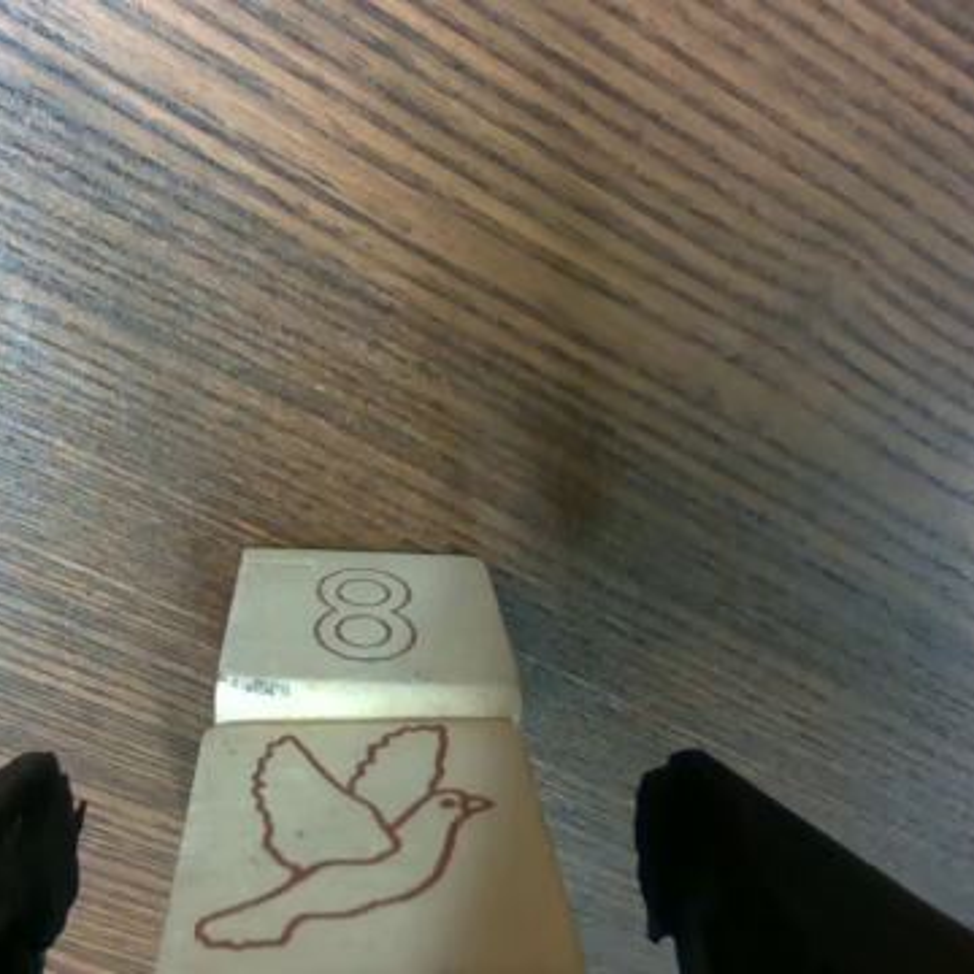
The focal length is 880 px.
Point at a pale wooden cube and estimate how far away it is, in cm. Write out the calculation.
Location: (363, 867)
Opposite edges: (182, 846), (550, 846)
Size in pixels = 550 − 182 = 368 px
Actual size ≈ 3.0 cm
Depth = focal length × actual size ÷ size in pixels = 880 × 3.0 ÷ 368 = 7.2 cm
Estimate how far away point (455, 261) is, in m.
0.099
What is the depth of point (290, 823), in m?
0.074
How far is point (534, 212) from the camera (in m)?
0.097
